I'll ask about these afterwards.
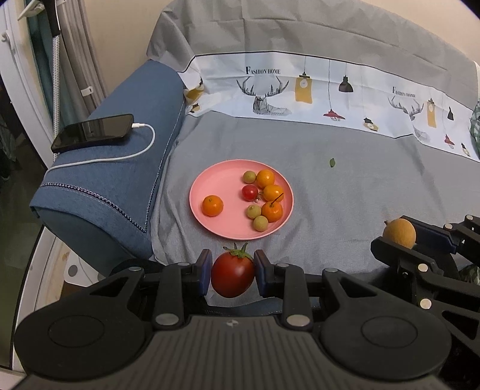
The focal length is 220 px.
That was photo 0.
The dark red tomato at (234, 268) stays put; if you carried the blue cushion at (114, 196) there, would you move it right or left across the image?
Right.
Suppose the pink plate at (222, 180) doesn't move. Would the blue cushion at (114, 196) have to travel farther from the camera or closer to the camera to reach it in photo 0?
Farther.
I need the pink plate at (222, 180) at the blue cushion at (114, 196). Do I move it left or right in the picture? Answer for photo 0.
Left.
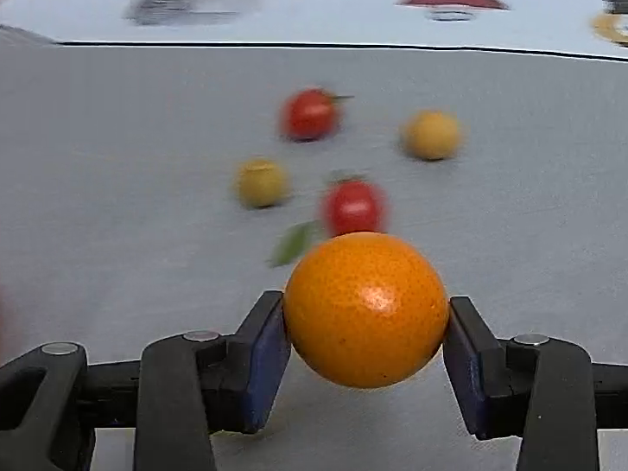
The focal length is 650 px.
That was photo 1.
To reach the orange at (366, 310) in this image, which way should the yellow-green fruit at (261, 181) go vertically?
Down.
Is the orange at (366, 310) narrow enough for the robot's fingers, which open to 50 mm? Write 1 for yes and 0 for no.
1
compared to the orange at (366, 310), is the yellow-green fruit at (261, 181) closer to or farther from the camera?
Farther.
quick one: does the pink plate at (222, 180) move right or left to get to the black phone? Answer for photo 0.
Left.
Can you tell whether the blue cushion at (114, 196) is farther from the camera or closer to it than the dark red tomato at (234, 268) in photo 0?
Farther.
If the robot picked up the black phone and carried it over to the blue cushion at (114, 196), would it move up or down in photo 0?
Down.
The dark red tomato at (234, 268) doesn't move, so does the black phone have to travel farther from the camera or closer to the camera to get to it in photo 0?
Closer.
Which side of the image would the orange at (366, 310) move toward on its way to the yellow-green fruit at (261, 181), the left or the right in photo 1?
Left.
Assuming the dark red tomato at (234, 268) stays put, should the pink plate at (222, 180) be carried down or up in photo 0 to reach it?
Down.
